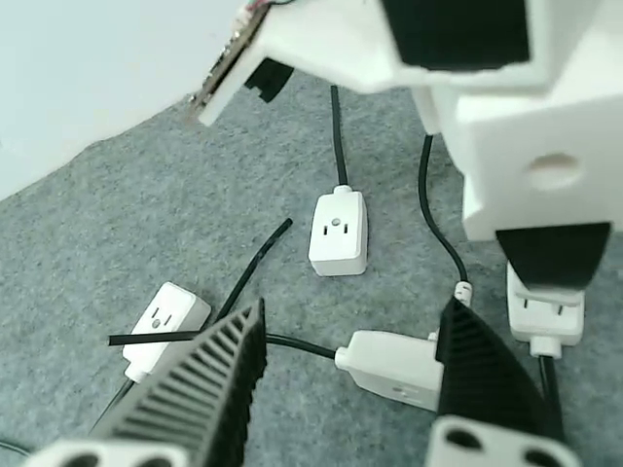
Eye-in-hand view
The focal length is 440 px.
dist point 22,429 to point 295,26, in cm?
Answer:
28.7cm.
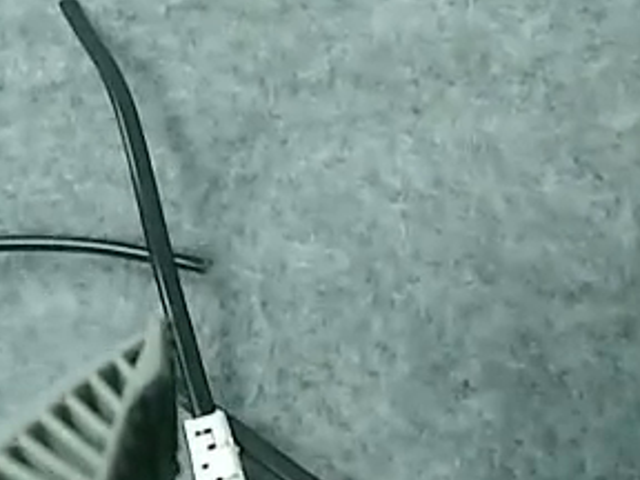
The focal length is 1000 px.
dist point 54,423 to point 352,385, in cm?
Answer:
14.1cm.
